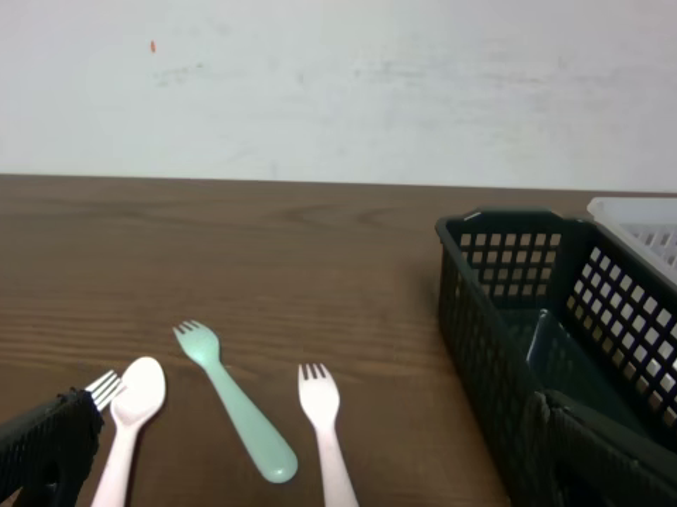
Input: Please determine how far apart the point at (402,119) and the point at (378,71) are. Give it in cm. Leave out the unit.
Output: 6.6
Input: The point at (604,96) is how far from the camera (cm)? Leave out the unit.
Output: 56.9
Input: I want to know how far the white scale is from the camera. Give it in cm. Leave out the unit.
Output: No white scale in view.
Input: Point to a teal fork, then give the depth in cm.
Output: (236,403), 29.4 cm
